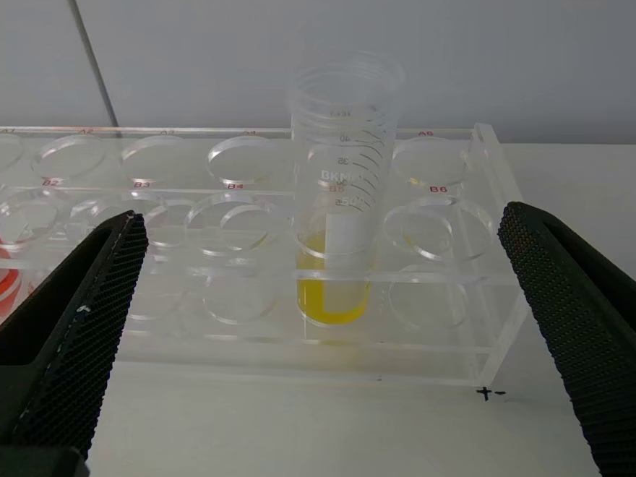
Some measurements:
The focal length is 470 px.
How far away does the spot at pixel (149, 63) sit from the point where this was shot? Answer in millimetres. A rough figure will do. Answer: 296
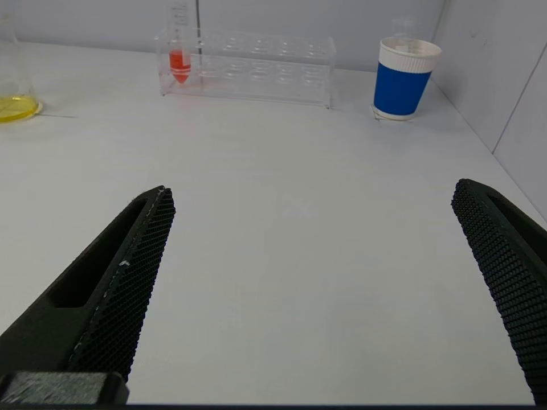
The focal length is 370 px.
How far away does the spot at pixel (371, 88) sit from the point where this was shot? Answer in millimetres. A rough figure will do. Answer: 594
